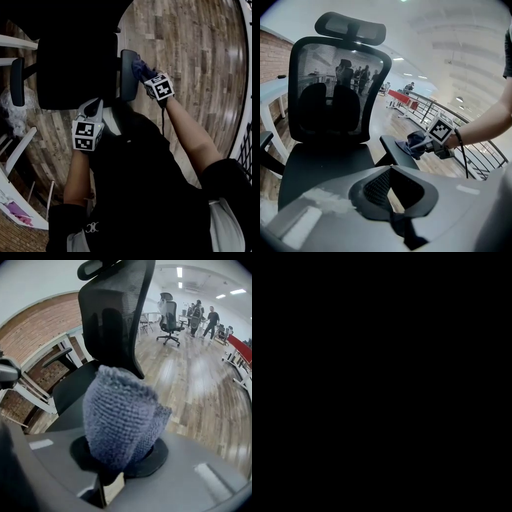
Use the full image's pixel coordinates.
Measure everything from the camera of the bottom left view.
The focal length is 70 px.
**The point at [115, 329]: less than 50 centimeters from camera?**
yes

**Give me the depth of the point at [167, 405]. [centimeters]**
76.9 centimeters

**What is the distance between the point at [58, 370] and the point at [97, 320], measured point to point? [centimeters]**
135.5 centimeters

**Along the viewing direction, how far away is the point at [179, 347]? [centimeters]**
157.7 centimeters

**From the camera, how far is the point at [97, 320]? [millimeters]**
307 millimeters

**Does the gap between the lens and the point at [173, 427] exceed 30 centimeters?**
yes

